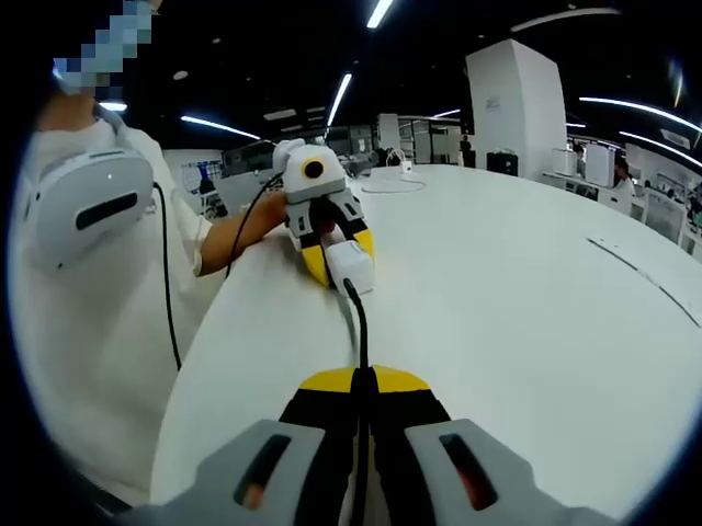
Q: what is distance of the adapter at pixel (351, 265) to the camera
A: 20.6 cm.
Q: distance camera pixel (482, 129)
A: 250.7 cm.
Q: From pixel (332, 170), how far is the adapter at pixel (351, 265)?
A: 12.6 cm.
